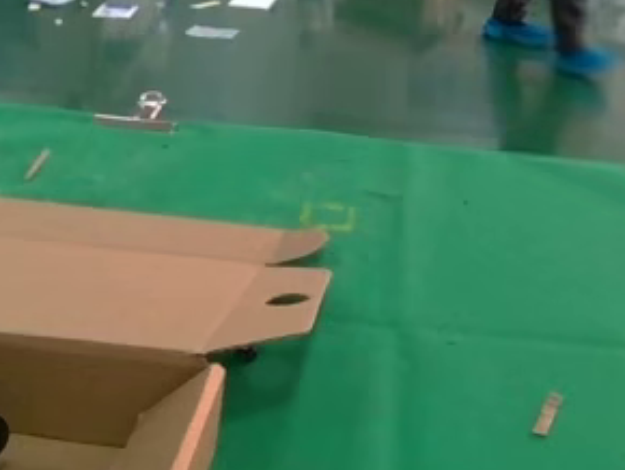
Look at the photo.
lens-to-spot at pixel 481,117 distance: 260 cm
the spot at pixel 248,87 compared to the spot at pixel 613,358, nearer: the spot at pixel 613,358
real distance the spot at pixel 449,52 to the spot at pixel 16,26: 157 cm
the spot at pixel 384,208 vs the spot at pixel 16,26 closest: the spot at pixel 384,208
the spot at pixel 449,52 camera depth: 308 cm
